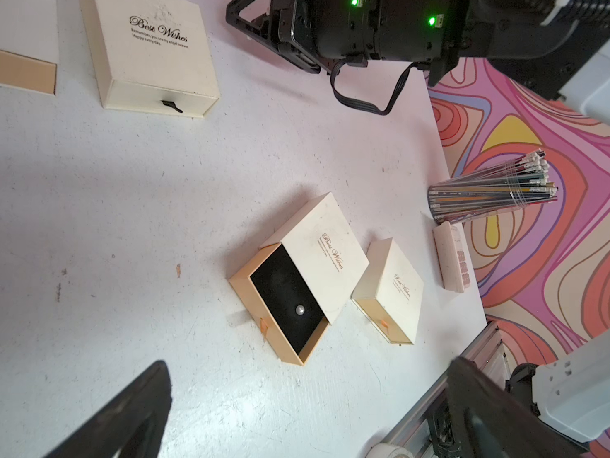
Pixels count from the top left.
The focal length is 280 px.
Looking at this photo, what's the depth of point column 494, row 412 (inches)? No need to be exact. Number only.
3
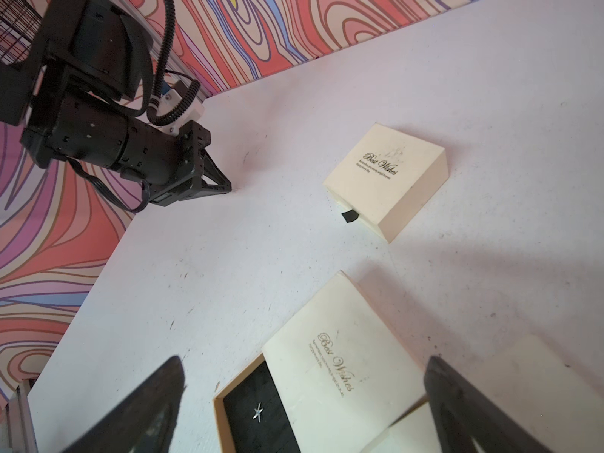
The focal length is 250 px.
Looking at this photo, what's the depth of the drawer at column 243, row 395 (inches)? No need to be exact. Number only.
9
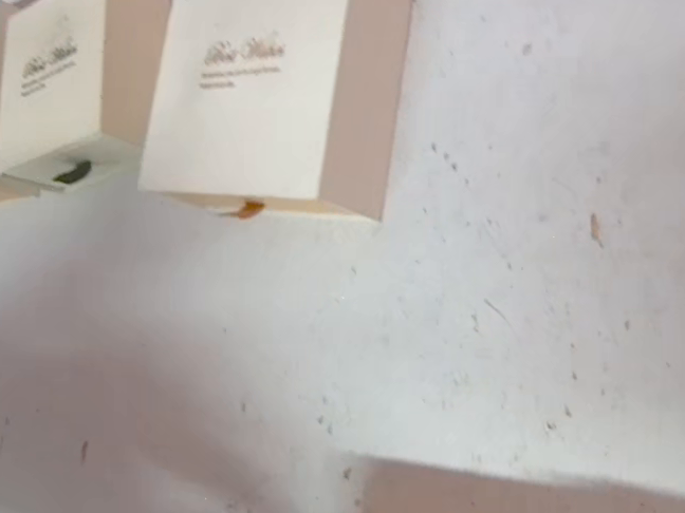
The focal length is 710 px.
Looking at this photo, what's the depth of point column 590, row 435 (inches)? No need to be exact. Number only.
8
